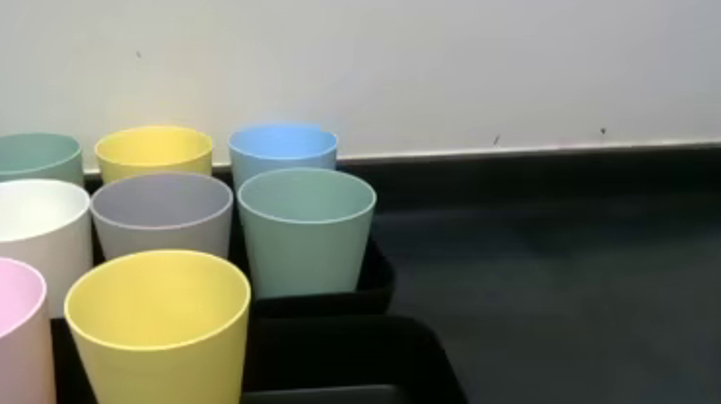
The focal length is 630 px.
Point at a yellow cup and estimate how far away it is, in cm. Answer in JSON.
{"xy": [154, 303], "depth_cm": 28.8}
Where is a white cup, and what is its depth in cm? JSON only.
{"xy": [20, 218], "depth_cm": 36.1}
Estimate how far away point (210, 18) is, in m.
0.426
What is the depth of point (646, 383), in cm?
35.3
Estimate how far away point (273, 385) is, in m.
0.339
